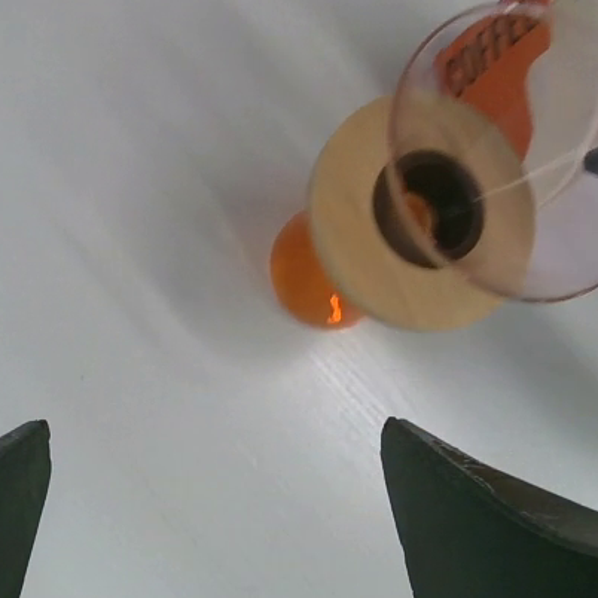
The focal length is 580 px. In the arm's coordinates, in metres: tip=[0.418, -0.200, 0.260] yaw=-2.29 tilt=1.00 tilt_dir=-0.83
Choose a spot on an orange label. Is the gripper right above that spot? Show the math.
Orange label: at (482, 67)
Spot straight below the gripper: (156, 425)
Gap right in the picture: about 0.157 m
Gap up in the picture: about 0.182 m
Picture right, in the arm's axes = (cos(yaw), sin(yaw)) = (cos(-2.29), sin(-2.29)) = (-0.659, -0.752)
Picture up, in the arm's axes = (-sin(yaw), cos(yaw)) = (0.752, -0.659)
Move = gap right * picture right + gap up * picture up = 0.157 * (-0.659, -0.752) + 0.182 * (0.752, -0.659) = (0.033, -0.238) m
Target = tip + move = (0.418, -0.200) + (0.033, -0.238) = (0.451, -0.438) m
Distance to move = sqrt(0.033^2 + (-0.238)^2) = 0.240 m
Lined up (within 0.02 m)? 0.240 >= 0.02, so no
